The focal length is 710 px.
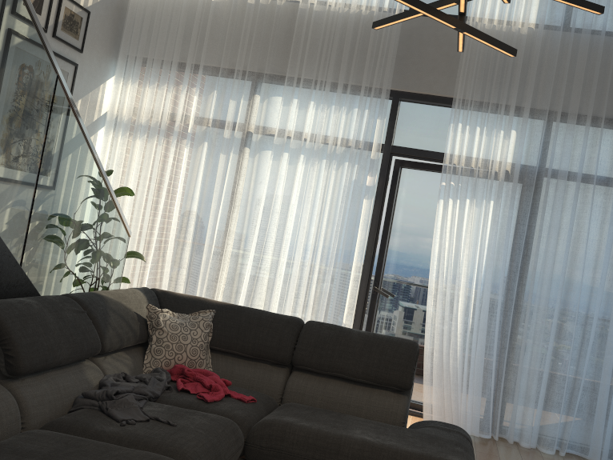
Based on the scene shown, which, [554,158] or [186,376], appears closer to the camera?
[186,376]

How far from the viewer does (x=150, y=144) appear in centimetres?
578

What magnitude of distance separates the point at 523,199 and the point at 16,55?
3619mm

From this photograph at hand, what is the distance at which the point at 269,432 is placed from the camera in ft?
10.1

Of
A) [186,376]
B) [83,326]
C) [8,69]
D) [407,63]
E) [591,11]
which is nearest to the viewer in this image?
[591,11]

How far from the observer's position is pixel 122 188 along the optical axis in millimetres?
5557

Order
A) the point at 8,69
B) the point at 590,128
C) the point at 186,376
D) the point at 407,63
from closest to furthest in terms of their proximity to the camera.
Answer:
the point at 8,69 < the point at 186,376 < the point at 590,128 < the point at 407,63

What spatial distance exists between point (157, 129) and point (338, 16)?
1735mm

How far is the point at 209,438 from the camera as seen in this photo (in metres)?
2.73

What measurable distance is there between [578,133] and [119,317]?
354 centimetres

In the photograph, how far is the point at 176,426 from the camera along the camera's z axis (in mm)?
2769

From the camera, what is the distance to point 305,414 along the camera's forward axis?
3321 millimetres

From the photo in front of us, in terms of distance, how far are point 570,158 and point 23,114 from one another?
3.76m

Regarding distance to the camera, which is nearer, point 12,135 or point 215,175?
point 12,135

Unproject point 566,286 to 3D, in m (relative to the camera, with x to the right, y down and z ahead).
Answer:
(1.89, 0.41, 5.20)

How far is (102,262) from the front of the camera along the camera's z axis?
3983 millimetres

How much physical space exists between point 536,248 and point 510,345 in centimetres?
75

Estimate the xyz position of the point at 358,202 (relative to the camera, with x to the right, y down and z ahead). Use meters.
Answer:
(0.40, -0.21, 5.46)

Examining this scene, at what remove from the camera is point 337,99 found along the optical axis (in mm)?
5496

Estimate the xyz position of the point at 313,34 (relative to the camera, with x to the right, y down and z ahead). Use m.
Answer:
(0.05, -1.54, 5.55)

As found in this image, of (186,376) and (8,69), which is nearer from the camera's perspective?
(8,69)

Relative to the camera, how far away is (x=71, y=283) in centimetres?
370

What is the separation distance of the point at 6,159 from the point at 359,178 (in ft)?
9.72
